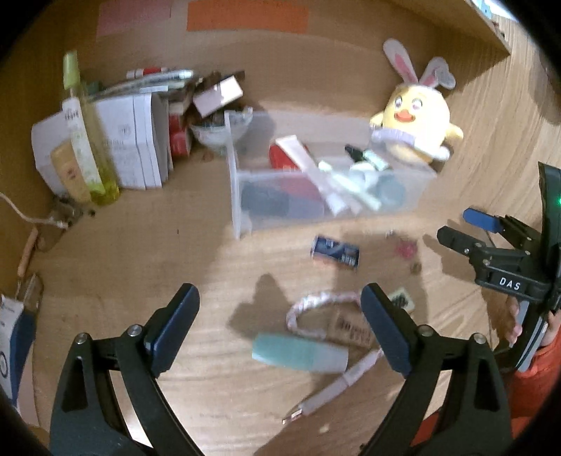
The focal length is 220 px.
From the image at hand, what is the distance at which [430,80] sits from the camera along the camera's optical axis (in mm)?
287

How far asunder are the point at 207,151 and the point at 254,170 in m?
0.099

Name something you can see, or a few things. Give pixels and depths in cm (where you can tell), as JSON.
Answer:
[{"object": "clear plastic bin", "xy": [246, 186]}, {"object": "pink braided band", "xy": [308, 301]}, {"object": "pink pen", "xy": [337, 382], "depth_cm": 12.3}, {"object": "teal bottle", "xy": [297, 352], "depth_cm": 13.7}, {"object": "pink hair clip", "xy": [405, 249], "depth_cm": 23.1}, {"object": "yellow-green bottle", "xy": [88, 140]}]

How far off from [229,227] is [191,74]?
209 mm

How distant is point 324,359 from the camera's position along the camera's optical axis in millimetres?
133

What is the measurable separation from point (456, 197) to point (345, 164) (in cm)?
26.5

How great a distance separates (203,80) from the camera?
28.8 centimetres

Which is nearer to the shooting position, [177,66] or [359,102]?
[177,66]

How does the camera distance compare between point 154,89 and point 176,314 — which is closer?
point 176,314

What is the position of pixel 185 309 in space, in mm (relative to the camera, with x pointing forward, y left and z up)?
(88, 44, -38)

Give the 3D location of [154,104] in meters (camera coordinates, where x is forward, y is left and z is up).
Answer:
(0.189, 0.145, 0.142)

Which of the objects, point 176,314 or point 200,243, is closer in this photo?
point 176,314

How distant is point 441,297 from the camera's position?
7.31 inches

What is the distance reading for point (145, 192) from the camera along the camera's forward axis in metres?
0.253

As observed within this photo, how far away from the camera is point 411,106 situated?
0.304m

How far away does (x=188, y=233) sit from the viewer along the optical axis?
0.708 feet

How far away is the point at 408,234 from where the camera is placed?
0.819 ft
